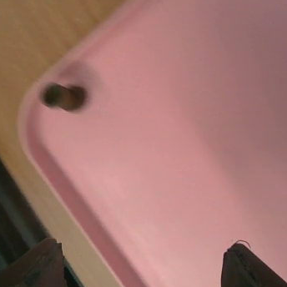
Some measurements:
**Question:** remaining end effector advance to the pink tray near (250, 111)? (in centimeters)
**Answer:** 10.2 cm

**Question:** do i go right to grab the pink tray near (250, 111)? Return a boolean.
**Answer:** true

